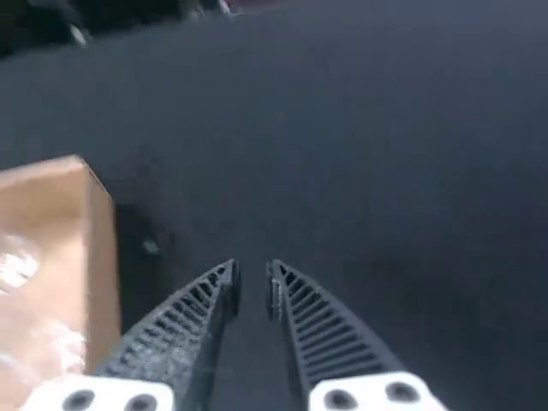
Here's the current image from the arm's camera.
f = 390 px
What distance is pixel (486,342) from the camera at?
approx. 0.203 m
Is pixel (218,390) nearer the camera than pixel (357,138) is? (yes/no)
yes
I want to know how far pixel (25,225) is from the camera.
approx. 0.254 m
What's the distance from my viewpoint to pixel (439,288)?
approx. 0.216 m
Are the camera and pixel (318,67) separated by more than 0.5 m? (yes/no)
no
